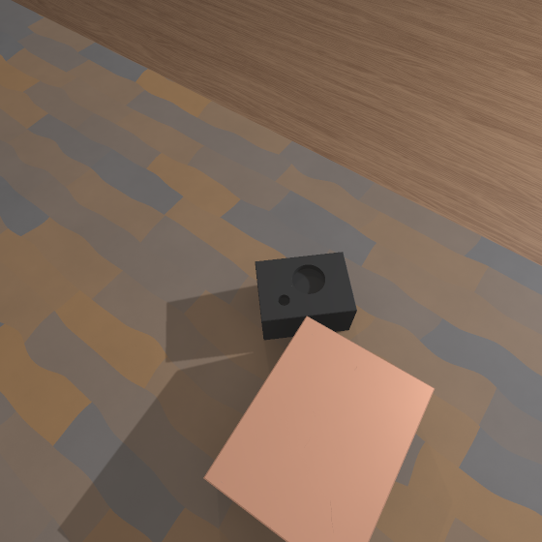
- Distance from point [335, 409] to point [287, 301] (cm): 9.1
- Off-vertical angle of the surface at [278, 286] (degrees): 90
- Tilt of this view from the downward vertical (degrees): 29
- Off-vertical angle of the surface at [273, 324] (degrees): 1
